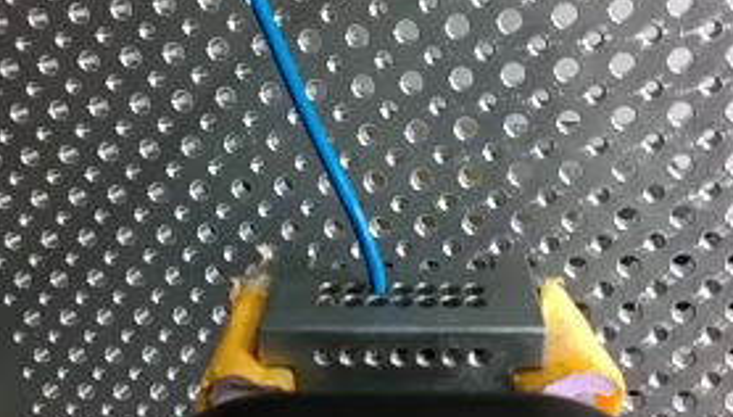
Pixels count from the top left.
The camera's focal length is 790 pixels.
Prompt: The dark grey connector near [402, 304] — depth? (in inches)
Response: 4.6

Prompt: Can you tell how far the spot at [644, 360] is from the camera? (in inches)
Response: 12.8

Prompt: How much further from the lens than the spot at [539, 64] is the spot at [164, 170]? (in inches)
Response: 2.1

